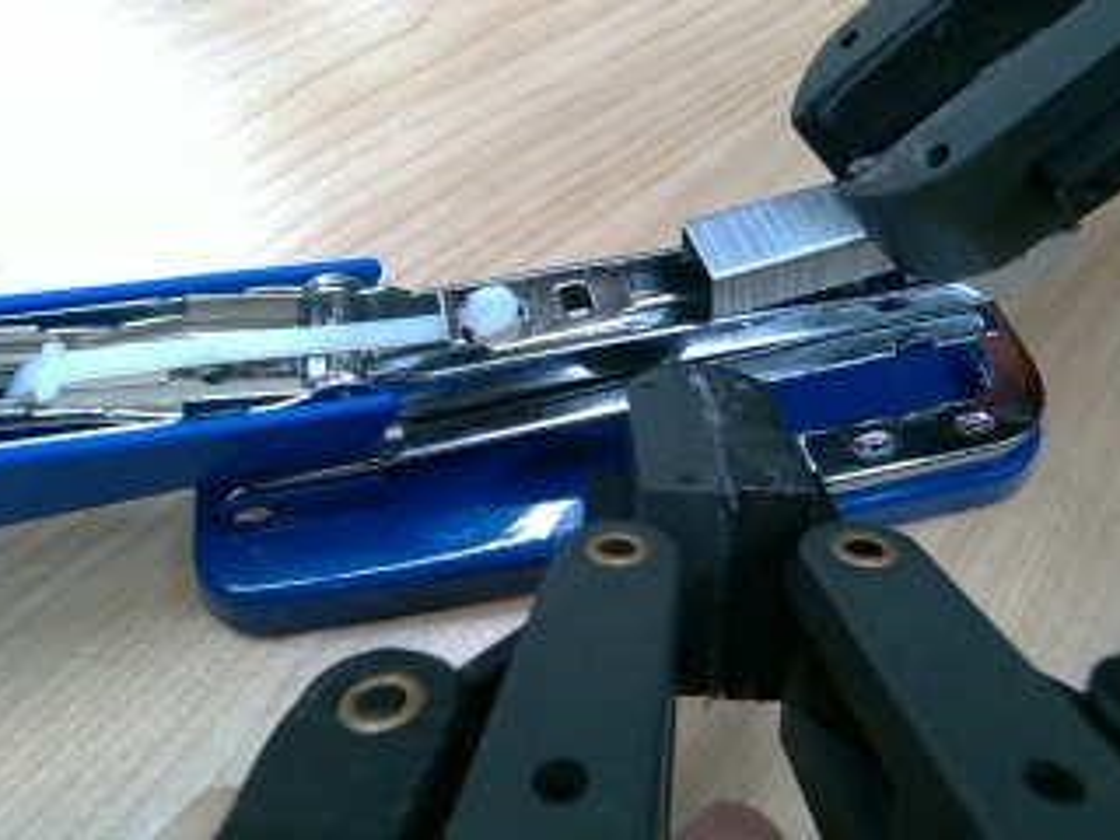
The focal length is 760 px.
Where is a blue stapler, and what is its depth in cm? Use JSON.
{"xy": [383, 421], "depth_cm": 9.3}
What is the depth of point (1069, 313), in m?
0.16
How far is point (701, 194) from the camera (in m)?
0.17
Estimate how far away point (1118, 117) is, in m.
0.08
